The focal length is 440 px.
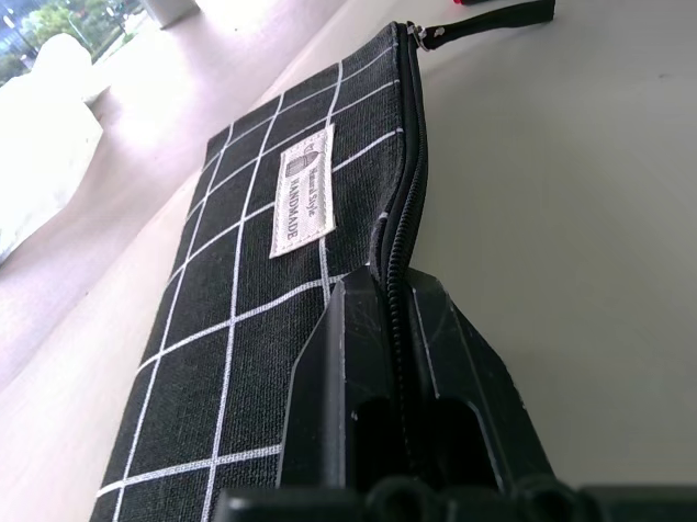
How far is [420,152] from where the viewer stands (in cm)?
12.3

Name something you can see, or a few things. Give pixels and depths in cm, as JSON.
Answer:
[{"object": "pouch", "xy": [271, 249], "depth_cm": 13.6}]

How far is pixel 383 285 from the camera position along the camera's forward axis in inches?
3.35

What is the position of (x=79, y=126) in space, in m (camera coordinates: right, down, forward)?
(-0.206, -0.103, 0.327)

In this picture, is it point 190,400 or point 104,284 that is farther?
point 104,284

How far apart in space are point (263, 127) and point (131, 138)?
0.196 m

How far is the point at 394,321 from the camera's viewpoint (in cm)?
7.6

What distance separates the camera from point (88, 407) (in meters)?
0.163

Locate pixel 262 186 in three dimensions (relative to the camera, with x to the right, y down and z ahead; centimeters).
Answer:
(-3.2, -2.8, 16.4)

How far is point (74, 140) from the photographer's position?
1.022 ft

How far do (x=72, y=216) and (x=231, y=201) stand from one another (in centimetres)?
17.4

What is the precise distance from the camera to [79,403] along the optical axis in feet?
0.546

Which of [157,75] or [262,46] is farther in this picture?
[157,75]

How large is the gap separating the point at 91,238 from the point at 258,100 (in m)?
0.138

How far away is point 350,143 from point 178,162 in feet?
0.572

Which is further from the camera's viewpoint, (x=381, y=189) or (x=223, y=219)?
(x=223, y=219)

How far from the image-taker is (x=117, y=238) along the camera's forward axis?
9.54 inches

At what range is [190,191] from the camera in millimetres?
247
